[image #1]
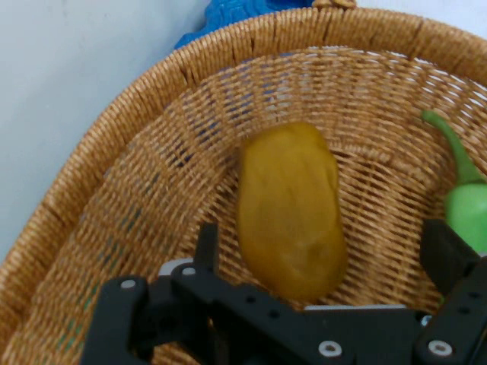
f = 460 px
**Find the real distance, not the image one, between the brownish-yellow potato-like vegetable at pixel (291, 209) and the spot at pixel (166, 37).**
0.296 m

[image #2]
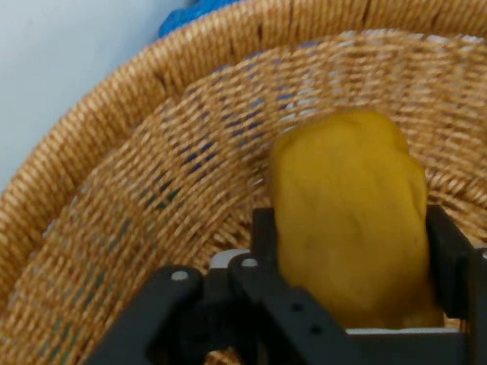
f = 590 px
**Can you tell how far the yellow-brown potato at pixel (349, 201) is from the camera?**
0.172 m

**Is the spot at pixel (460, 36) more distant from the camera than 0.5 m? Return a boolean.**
false

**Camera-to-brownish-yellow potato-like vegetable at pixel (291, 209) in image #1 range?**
0.215 m

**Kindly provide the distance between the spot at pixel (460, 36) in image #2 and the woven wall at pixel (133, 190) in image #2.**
0.135 m

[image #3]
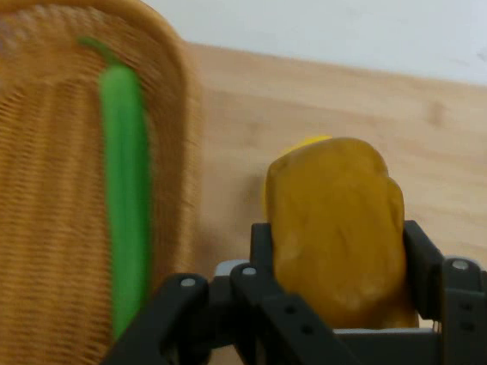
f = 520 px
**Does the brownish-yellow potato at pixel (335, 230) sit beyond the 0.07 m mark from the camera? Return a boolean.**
true

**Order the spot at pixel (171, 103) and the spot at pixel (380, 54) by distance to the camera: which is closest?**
the spot at pixel (171, 103)

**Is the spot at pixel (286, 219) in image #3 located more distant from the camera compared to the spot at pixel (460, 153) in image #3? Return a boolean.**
false

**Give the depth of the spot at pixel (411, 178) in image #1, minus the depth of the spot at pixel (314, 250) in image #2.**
0.105 m

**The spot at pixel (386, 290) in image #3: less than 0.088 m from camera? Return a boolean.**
false

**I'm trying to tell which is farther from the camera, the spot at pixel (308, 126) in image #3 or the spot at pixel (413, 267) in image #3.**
the spot at pixel (308, 126) in image #3

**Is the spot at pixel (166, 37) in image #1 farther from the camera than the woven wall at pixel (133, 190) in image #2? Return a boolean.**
true

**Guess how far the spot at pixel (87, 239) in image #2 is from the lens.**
0.219 m

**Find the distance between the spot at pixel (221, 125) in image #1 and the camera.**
0.271 m

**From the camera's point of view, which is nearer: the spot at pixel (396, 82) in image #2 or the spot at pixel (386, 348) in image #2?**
the spot at pixel (386, 348) in image #2

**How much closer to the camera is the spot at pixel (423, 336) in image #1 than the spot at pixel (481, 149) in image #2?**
0.148 m

